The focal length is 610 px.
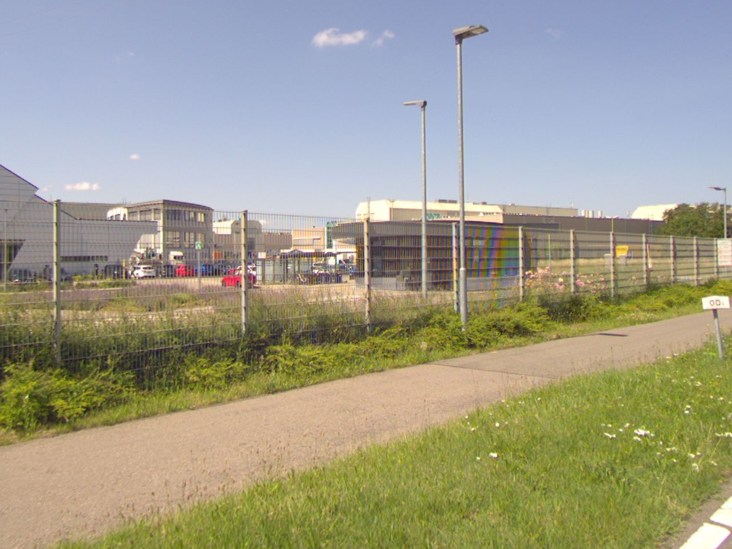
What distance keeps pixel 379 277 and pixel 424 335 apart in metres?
1.18

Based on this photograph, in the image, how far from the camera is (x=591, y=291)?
54.5ft

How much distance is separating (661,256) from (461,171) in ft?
40.1

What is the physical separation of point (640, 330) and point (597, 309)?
2.37 meters

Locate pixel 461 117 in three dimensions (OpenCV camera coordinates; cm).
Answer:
(159, -257, 1054)

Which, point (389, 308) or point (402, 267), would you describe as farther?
point (389, 308)

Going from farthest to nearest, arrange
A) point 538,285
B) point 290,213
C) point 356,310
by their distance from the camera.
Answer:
point 538,285 > point 356,310 > point 290,213

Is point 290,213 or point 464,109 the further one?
point 464,109

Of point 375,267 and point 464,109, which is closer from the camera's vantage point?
point 375,267

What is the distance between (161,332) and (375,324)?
3849 mm

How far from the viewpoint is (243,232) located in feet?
25.5

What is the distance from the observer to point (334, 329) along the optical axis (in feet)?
28.2

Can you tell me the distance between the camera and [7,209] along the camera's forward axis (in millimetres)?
58621

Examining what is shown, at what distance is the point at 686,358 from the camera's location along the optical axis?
8.56 metres

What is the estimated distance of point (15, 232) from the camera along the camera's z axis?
6058 cm

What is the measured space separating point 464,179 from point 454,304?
250 cm

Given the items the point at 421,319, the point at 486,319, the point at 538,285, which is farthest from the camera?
the point at 538,285

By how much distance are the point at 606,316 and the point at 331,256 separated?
8331 mm

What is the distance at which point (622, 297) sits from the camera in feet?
56.9

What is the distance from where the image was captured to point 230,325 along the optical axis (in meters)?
8.04

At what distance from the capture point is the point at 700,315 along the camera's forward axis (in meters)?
15.8

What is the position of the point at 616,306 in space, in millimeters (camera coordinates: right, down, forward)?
(6030, 723, 16070)

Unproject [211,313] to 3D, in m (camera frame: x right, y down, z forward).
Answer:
(-1.97, 0.48, 7.64)
